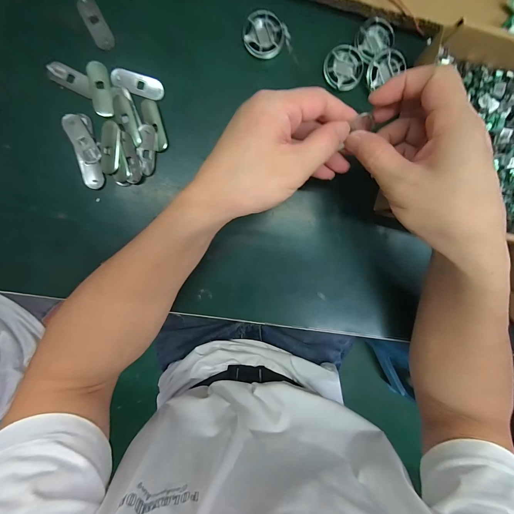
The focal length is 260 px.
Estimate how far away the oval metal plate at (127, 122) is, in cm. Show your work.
Edge pixels: (113, 99), (142, 139)
Actual size ≈ 4.9 cm
Apparent size = sqrt((142 - 113)^2 + (139 - 99)^2) = 49 px
Depth = focal length * actual size / apparent size = 260 * 4.9 / 49 = 26.0 cm
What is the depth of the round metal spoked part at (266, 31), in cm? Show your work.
Edge pixels: (263, 9), (263, 60)
Actual size ≈ 5.0 cm
Apparent size = 60 - 9 = 51 px
Depth = focal length * actual size / apparent size = 260 * 5.0 / 51 = 25.5 cm
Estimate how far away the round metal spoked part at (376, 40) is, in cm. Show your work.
Edge pixels: (357, 49), (390, 25)
Actual size ≈ 4.2 cm
Apparent size = sqrt((390 - 357)^2 + (49 - 25)^2) = 41 px
Depth = focal length * actual size / apparent size = 260 * 4.2 / 41 = 26.6 cm
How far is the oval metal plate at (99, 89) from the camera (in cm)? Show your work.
Edge pixels: (95, 60), (104, 117)
Actual size ≈ 5.6 cm
Apparent size = sqrt((104 - 95)^2 + (117 - 60)^2) = 58 px
Depth = focal length * actual size / apparent size = 260 * 5.6 / 58 = 25.1 cm
